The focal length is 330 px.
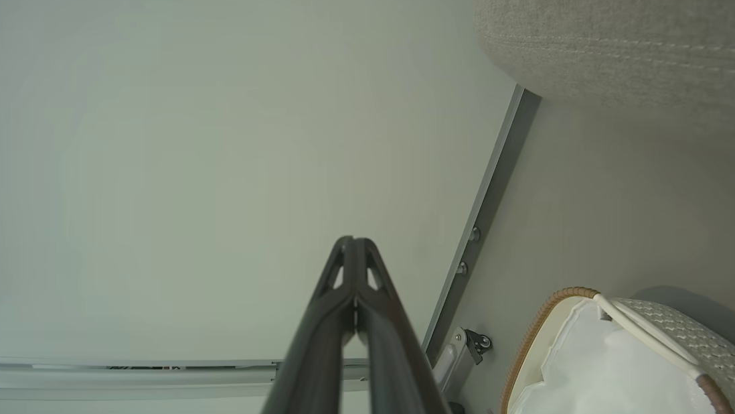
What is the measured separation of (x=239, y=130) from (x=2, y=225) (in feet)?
1.581

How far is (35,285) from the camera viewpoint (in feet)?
1.958

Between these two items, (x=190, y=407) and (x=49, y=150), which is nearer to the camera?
(x=49, y=150)

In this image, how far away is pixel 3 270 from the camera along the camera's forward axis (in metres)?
0.569

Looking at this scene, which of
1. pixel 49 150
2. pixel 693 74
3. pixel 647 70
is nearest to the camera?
pixel 693 74

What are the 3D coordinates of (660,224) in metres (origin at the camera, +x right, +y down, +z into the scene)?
(0.388, 0.023, 0.448)

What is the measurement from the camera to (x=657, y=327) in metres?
0.317

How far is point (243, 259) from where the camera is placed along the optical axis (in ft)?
2.255

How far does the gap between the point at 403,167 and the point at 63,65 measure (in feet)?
1.952

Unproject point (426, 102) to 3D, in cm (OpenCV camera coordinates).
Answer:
(10.8, -19.2, 61.7)

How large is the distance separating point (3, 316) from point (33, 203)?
310 millimetres

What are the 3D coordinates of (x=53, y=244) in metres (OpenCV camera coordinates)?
(-0.607, 0.072, 0.573)

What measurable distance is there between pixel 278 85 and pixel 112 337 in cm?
69.2

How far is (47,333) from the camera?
652 mm

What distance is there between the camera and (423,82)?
600 mm

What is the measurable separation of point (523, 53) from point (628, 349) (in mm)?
387

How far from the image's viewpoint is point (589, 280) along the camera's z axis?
21.24 inches

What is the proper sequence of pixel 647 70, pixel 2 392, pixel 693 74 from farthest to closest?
1. pixel 2 392
2. pixel 647 70
3. pixel 693 74

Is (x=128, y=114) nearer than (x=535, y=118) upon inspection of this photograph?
Yes

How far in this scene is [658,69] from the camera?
16.7 cm

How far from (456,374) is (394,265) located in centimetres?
37.5

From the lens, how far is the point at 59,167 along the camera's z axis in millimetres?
520

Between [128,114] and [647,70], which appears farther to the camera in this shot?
[128,114]
